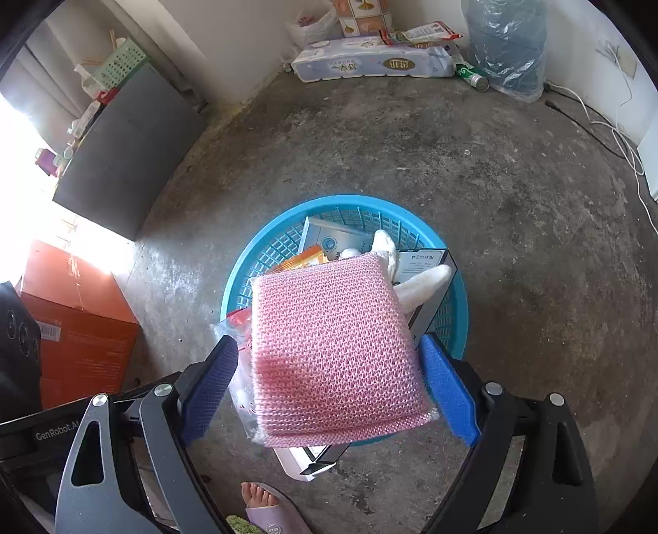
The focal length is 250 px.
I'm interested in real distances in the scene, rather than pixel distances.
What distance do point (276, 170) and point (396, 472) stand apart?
27.92 inches

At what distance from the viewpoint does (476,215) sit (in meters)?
0.410

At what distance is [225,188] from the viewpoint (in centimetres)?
64.2

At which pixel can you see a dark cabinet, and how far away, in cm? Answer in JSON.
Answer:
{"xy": [127, 152], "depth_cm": 58.3}

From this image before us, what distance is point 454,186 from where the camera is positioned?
1.442 feet

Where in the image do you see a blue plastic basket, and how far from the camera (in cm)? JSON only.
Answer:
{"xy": [457, 324], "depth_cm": 18.7}

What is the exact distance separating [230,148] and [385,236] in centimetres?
69.3

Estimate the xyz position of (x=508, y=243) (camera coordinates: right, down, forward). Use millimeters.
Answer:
(333, -52, 376)

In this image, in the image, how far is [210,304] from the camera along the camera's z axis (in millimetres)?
543

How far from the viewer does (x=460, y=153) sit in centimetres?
45.3

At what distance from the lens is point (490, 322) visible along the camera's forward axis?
354 millimetres

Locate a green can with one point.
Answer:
(472, 76)

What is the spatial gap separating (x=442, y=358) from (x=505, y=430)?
0.041 m

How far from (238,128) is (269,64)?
1.107 feet

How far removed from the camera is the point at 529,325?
325mm

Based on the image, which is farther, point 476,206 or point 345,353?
point 476,206

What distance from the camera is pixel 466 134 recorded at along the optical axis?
1.510 feet

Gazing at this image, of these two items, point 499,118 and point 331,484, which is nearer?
point 331,484

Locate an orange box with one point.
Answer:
(78, 327)

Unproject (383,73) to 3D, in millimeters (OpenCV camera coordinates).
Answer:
(176, -609, 586)

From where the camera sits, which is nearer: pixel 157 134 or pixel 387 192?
pixel 387 192
